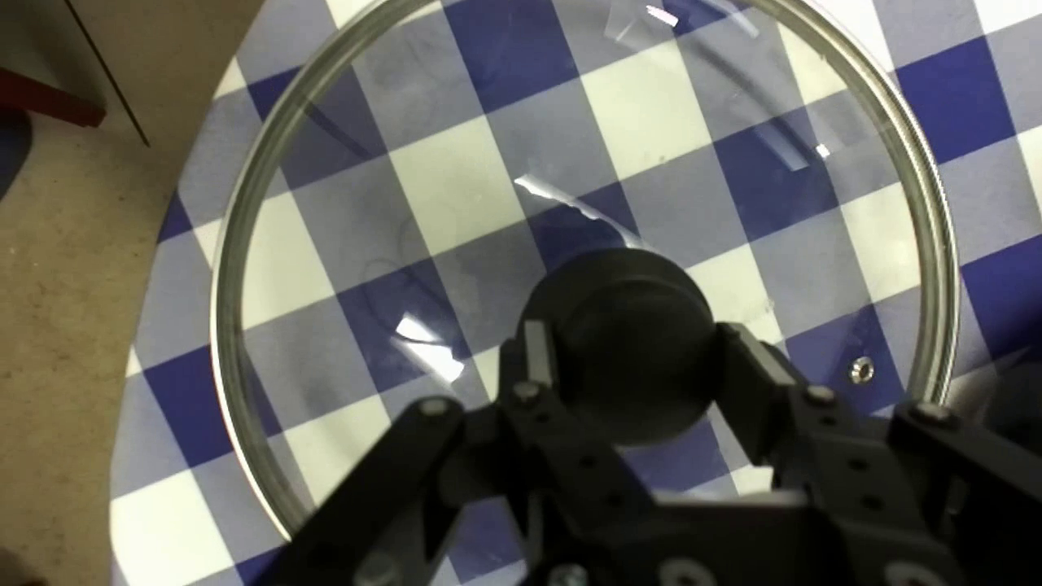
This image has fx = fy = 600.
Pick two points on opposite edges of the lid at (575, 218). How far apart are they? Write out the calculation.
True size ≈ 23.7 cm
Opposite edges: (214, 293), (926, 146)
Size in pixels = sqrt((926 - 214)^2 + (293 - 146)^2) = 727 px
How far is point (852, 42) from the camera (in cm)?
19.3
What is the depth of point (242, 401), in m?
0.201
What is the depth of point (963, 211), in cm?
25.2
